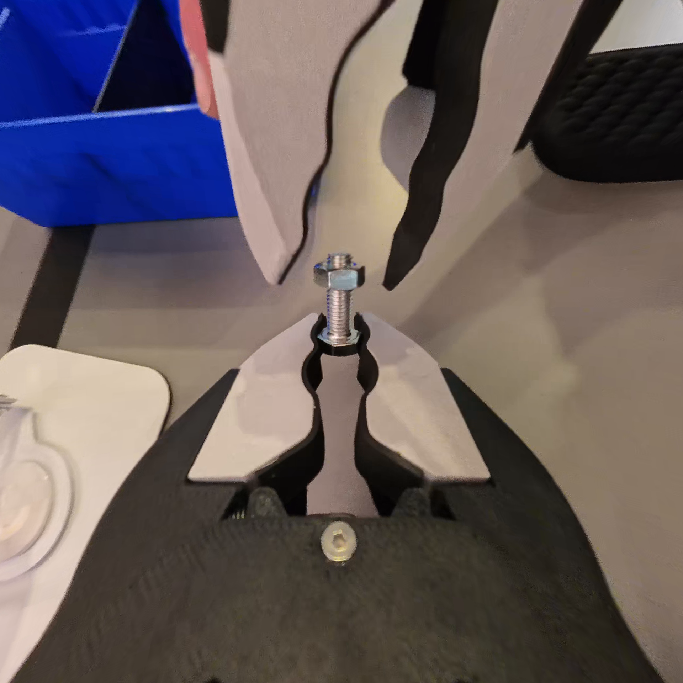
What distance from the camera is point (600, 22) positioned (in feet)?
0.234

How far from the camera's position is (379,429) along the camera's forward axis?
0.073 meters

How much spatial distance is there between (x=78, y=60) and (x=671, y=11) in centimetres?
59.7

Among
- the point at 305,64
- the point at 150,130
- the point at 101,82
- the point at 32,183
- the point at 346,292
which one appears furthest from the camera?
the point at 101,82

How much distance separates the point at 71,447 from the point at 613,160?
464 millimetres

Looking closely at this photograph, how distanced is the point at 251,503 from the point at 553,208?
29.1 centimetres

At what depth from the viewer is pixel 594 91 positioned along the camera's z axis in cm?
23.5

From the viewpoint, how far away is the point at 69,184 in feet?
0.739

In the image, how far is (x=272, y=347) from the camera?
4.06 inches

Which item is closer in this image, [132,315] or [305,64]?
[305,64]

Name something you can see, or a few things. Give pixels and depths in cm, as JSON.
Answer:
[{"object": "steel bolt", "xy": [337, 310], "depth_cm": 10.5}, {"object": "blue bin", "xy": [92, 166], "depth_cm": 20.6}, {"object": "steel nut", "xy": [339, 278], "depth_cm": 9.7}, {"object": "grey table", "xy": [554, 369], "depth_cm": 19.5}]

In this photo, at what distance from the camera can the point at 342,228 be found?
0.248 metres

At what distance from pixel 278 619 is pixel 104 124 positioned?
0.253 metres

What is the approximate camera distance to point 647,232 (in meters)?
0.215

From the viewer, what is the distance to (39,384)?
9.15 inches

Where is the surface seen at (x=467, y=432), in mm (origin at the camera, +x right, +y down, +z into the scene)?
(32, 23, 72)

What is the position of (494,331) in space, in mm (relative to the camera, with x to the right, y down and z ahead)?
(111, -7, 207)

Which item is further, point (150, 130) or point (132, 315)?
point (132, 315)
